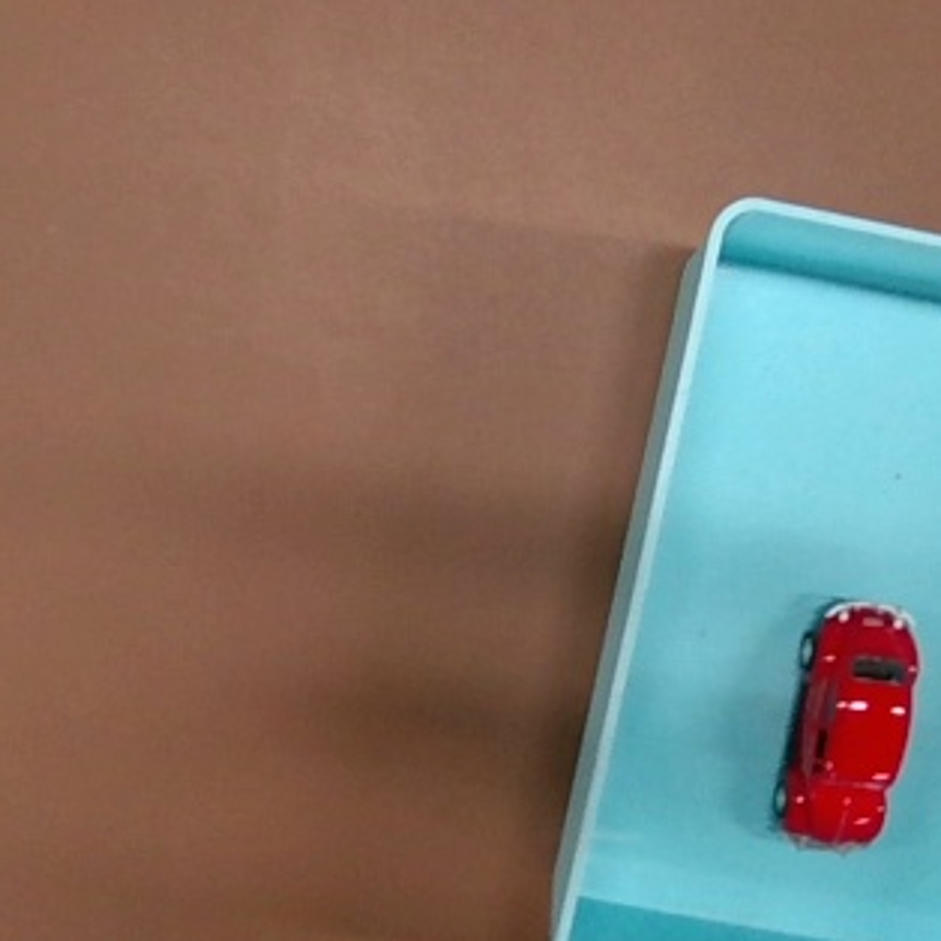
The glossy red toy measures 4.4 centimeters across.
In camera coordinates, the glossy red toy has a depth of 47.0 centimeters.
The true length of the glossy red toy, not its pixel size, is 10.1 centimeters.
